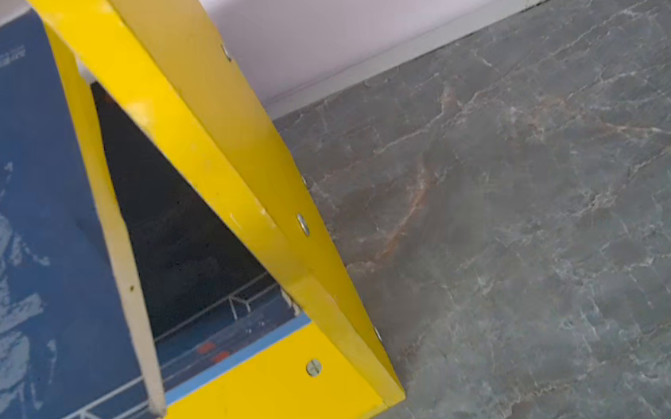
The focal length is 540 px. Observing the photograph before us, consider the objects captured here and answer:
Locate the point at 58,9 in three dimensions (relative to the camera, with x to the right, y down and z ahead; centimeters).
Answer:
(-5.1, -3.4, 9.1)

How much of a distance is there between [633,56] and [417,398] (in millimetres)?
260

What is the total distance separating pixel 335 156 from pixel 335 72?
3.59 inches

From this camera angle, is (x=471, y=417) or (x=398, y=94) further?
(x=398, y=94)

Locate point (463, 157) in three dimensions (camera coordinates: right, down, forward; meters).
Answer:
(0.088, -0.035, 0.388)

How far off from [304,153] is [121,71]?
1.083 ft

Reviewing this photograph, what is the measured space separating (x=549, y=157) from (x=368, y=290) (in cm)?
14.4

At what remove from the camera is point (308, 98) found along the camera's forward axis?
464 mm

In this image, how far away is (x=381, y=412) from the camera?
1.062 feet

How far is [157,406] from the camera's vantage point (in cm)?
13.0

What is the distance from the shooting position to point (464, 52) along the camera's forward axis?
0.434 m

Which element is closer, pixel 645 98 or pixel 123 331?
pixel 123 331

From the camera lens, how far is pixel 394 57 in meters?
0.455

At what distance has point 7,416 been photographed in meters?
0.129

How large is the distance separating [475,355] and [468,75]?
202mm

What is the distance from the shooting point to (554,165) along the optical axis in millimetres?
366

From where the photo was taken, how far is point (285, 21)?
43.3cm

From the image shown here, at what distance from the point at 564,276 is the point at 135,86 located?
11.31 inches

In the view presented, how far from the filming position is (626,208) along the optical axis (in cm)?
33.9

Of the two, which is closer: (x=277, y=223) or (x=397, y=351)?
(x=277, y=223)

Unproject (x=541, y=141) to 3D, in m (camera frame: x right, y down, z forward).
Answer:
(0.136, -0.044, 0.377)

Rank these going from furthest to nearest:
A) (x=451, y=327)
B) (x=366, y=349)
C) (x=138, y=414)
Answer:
1. (x=451, y=327)
2. (x=366, y=349)
3. (x=138, y=414)

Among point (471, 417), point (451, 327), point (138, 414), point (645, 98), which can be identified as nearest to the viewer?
point (138, 414)
